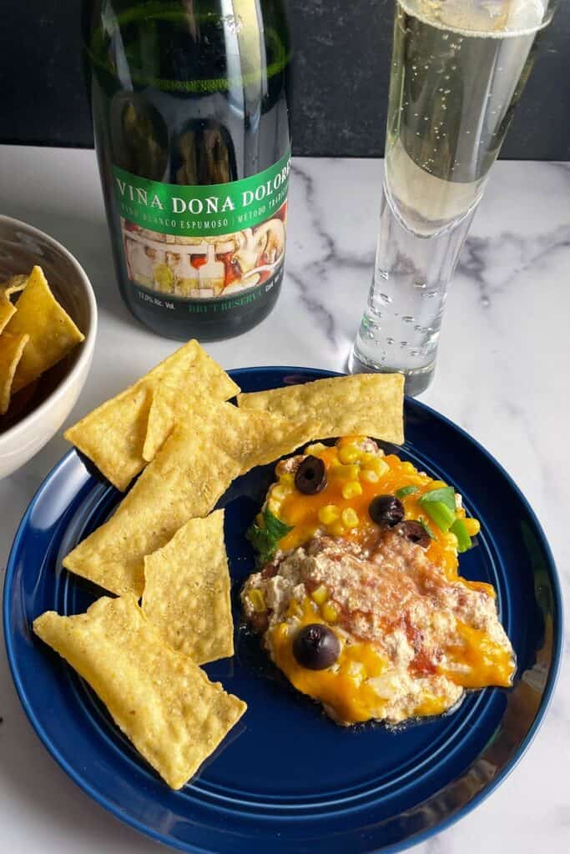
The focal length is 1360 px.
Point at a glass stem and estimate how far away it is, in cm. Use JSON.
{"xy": [406, 298], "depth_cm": 60.8}
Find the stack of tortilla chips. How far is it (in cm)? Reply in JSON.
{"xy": [184, 539], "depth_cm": 52.5}
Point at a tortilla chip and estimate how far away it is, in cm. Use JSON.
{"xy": [144, 685], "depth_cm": 49.0}
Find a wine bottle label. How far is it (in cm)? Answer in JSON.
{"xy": [204, 240], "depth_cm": 57.8}
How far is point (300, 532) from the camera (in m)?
0.537
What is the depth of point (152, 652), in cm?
49.8
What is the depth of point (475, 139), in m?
0.524
